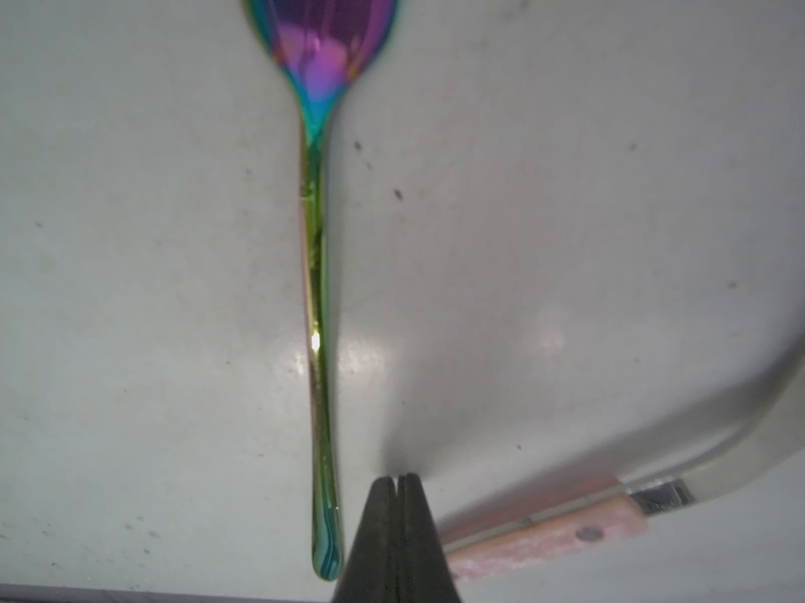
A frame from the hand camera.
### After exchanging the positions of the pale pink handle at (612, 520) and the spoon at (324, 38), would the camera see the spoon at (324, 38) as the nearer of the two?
no

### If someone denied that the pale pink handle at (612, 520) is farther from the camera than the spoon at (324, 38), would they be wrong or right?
wrong

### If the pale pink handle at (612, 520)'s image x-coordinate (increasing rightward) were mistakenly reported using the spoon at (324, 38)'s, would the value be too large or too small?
too small

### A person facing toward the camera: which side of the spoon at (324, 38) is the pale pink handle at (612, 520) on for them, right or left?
left

